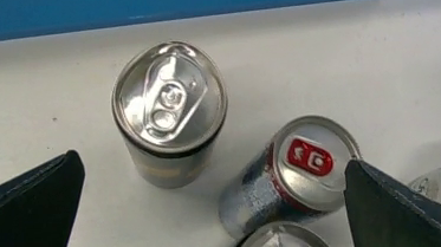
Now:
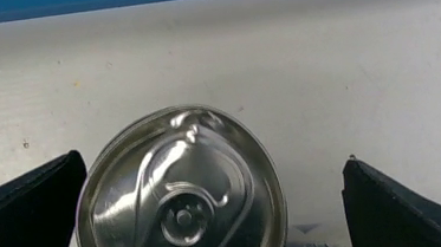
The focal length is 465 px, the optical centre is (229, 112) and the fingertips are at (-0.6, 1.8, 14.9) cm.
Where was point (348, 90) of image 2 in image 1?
[289, 84]
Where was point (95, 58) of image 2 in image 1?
[104, 60]
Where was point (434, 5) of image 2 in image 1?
[353, 24]
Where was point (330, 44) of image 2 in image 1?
[274, 52]
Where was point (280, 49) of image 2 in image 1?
[237, 55]
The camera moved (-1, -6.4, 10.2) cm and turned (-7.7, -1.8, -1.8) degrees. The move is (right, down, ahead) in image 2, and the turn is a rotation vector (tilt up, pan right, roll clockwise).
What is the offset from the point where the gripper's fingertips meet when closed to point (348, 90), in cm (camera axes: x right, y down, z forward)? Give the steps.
Same point in image 1: (289, 84)
Lens distortion: small
Corrected for the turn = (289, 84) rotated by (7.7, 1.8, 1.8) degrees = (307, 22)
Parallax in y = 22 - 90 = -68 px
Pixels from centre = 22 - 112 = -90 px
Depth = (focal length * move down - pixels from centre * move ahead) / parallax = (465 * (-6.4) - (-90) * 10.2) / (-68) = (-2976 - (-918)) / (-68) = -2058 / (-68) = 30.3 cm
Right of the camera = (x - centre x) * depth / focal length = (348 - 229) * 30.3 / 465 = 7.8 cm
Down from the camera = (y - centre y) * depth / focal length = (90 - 112) * 30.3 / 465 = -1.4 cm
From the fingertips = (right, down, depth) - fingertips = (7.8, -1.4, 30.3) - (-0.6, 1.8, 14.9) = (8.4, -3.2, 15.4) cm
Between the fingers? no
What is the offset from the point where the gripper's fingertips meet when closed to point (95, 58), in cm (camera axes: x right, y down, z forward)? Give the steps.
Same point in image 1: (104, 60)
Lens distortion: small
Corrected for the turn = (104, 60) rotated by (7.7, 1.8, 1.8) degrees = (119, -8)
Parallax in y = -8 - 58 = -66 px
Pixels from centre = -8 - 112 = -120 px
Depth = (focal length * move down - pixels from centre * move ahead) / parallax = (465 * (-6.4) - (-120) * 10.2) / (-66) = (-2976 - (-1224)) / (-66) = -1752 / (-66) = 26.5 cm
Right of the camera = (x - centre x) * depth / focal length = (95 - 229) * 26.5 / 465 = -7.6 cm
Down from the camera = (y - centre y) * depth / focal length = (58 - 112) * 26.5 / 465 = -3.1 cm
From the fingertips = (right, down, depth) - fingertips = (-7.6, -3.1, 26.5) - (-0.6, 1.8, 14.9) = (-7.0, -4.9, 11.6) cm
Between the fingers? no
